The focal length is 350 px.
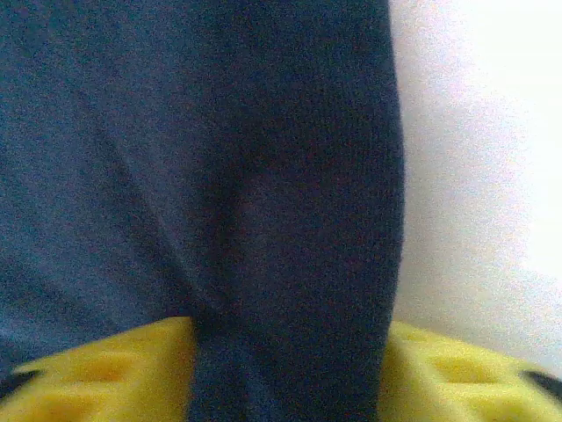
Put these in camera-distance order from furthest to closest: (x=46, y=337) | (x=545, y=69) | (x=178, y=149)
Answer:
(x=46, y=337)
(x=178, y=149)
(x=545, y=69)

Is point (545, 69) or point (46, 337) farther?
point (46, 337)

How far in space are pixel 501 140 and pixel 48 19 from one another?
13.0 cm

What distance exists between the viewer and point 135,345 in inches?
2.92

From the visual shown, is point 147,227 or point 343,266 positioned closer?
point 343,266

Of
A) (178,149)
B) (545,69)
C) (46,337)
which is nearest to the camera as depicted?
(545,69)

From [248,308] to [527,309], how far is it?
6.8cm

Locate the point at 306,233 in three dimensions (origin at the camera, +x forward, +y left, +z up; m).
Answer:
(0.087, -0.007, -0.006)

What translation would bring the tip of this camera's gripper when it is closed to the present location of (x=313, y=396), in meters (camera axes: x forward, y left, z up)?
(-0.002, -0.008, -0.016)

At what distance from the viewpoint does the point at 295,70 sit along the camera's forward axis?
82mm

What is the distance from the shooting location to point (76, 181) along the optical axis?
0.362ft

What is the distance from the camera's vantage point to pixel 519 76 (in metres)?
0.074

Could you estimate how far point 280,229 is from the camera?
89 mm

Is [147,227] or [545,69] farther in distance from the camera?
[147,227]

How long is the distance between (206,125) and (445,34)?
2.41 inches

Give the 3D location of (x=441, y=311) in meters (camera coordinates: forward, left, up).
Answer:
(0.086, -0.040, -0.025)

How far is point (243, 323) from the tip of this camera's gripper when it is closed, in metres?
0.012

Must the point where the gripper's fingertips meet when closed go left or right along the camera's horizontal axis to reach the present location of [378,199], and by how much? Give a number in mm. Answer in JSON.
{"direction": "right", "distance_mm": 22}

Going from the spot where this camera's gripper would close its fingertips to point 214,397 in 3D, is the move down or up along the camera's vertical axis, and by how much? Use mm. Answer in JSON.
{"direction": "down", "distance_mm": 24}

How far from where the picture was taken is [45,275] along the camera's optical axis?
11.8 centimetres

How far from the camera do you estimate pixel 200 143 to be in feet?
0.301

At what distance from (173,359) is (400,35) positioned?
9.2 centimetres

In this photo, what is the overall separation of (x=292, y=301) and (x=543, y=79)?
0.075m

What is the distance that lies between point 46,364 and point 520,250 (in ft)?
0.335

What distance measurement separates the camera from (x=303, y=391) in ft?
0.304

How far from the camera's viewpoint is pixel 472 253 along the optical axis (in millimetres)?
81

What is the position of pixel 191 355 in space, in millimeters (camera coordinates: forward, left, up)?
(87, 22, -37)
